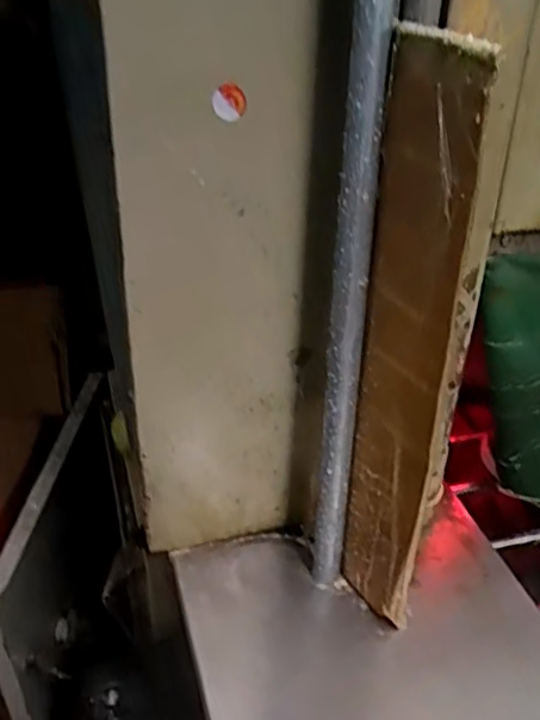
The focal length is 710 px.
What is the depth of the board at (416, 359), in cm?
39.8
